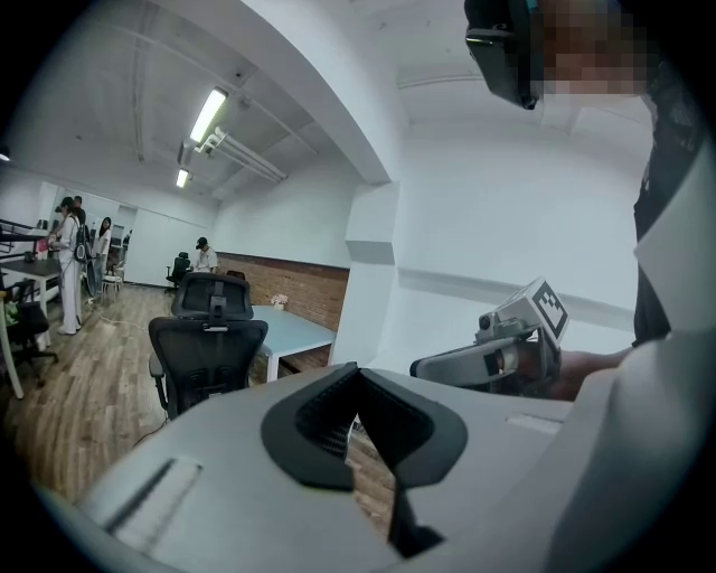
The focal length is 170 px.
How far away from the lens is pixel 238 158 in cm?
205.0

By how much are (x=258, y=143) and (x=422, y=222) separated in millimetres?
3003

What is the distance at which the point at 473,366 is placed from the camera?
0.131m

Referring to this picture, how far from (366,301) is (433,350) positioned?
0.701m

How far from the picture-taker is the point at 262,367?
1962mm

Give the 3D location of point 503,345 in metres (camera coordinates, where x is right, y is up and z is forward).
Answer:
(0.140, -0.061, 0.125)

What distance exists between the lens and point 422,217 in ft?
4.448

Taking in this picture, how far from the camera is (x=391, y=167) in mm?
1247

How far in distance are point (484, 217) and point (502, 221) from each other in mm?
146

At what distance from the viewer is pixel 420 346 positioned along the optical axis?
4.285ft

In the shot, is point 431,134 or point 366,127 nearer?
point 366,127

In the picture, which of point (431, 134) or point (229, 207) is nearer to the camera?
point (431, 134)

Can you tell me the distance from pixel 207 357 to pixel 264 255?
7.285 feet

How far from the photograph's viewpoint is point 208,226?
15.374ft

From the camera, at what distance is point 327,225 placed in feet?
6.258

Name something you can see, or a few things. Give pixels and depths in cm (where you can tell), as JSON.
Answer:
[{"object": "pale blue desk", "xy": [293, 327], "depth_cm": 167.7}, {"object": "black mesh office chair", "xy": [209, 344]}]

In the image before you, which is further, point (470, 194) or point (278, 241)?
point (278, 241)

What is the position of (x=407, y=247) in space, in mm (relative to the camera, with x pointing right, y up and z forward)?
(437, 285, 1394)
